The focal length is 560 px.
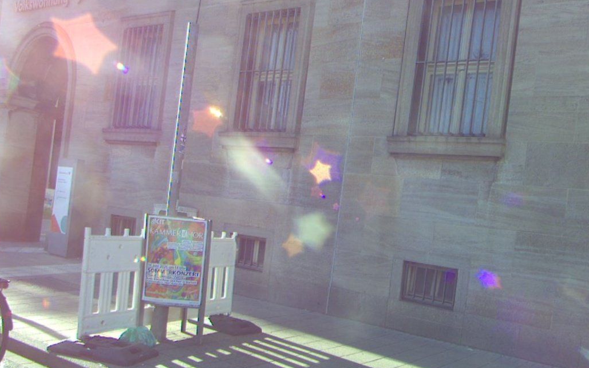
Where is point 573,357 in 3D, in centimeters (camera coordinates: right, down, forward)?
(319, 190, 598)

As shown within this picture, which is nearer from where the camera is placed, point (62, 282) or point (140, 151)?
point (62, 282)

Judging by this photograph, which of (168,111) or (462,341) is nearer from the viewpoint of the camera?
(462,341)

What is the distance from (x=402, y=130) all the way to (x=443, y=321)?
2.59m

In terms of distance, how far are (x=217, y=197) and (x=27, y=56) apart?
7.58m

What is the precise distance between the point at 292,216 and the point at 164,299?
10.8ft

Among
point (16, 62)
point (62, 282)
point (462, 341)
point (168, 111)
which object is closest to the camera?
point (462, 341)

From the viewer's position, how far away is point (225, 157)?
10068 mm

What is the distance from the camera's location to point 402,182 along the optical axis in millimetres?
7755

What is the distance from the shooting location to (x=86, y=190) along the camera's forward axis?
12.5m

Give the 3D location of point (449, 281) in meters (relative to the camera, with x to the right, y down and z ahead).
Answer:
(2.09, 1.26, 7.33)

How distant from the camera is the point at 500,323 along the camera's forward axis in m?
6.58

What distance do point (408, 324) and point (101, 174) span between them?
755 centimetres

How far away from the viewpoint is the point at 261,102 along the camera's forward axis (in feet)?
32.0

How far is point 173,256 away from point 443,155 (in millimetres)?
3624

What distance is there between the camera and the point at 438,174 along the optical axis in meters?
7.41

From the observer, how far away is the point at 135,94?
11.8m

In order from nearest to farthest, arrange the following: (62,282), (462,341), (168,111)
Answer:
(462,341) → (62,282) → (168,111)

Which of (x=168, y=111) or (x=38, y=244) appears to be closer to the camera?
(x=168, y=111)

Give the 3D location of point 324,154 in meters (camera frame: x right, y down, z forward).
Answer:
(0.48, -0.43, 8.69)

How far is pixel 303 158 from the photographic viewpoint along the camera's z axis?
8.92 meters

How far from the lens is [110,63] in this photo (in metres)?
12.5

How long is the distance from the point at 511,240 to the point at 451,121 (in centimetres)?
175
